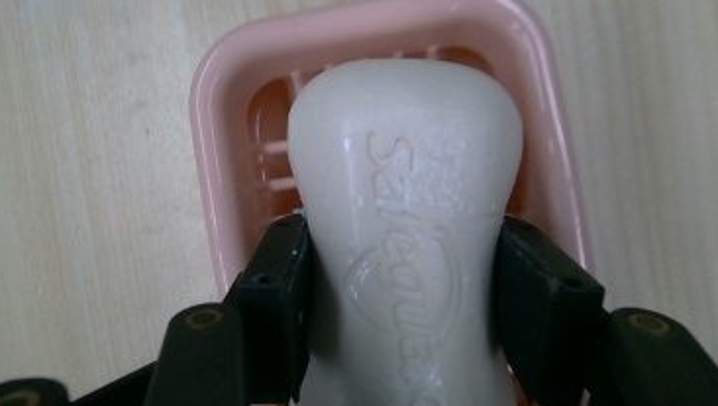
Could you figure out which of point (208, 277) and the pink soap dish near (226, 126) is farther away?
Point (208, 277) sits farther back.

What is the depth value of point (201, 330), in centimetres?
The camera is 6.0 cm from point (201, 330).

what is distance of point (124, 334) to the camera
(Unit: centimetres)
13.1 cm, roughly.

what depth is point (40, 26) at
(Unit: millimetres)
Estimated at 134 mm.

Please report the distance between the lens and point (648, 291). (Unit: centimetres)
The depth is 12.8 cm.

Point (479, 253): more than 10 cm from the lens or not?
No.

